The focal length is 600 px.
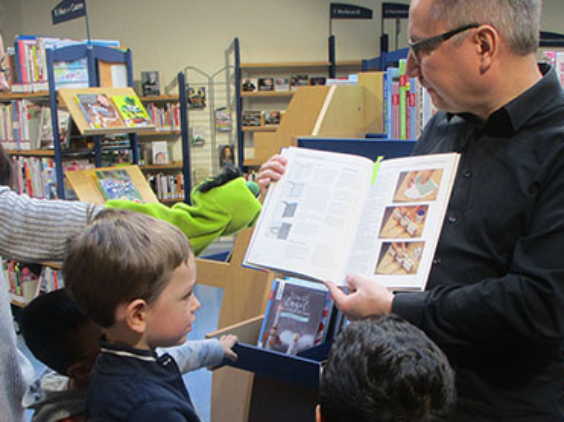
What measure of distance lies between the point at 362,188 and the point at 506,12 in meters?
0.49

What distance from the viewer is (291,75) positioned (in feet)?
29.0

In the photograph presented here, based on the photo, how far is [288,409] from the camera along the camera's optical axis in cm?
204

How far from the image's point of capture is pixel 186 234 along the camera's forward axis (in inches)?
57.4

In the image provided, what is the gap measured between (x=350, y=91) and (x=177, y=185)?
19.0 ft

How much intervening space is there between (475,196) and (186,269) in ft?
2.10

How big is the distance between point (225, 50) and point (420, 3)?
7.74m

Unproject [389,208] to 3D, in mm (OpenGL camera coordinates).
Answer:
(249, 5, -1395)

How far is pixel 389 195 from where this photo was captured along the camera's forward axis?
1.41 metres

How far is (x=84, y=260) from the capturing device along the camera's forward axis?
4.14 ft

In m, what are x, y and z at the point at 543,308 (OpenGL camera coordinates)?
(0.49, -0.18, -1.12)

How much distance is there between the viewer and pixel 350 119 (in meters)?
2.77

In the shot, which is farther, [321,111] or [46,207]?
[321,111]

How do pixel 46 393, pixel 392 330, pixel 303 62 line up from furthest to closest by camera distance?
pixel 303 62 > pixel 46 393 > pixel 392 330

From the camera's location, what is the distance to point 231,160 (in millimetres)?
8846

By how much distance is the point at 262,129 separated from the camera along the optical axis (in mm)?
8724

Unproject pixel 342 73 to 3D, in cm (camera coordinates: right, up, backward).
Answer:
(90, 203, -904)

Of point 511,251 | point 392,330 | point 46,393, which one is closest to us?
point 392,330

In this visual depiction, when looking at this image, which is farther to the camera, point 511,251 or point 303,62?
point 303,62

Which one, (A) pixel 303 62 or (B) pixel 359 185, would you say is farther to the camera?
(A) pixel 303 62

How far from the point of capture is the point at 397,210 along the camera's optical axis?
138 cm

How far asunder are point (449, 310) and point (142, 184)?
131 inches

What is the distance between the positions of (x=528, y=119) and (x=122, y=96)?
3495 millimetres
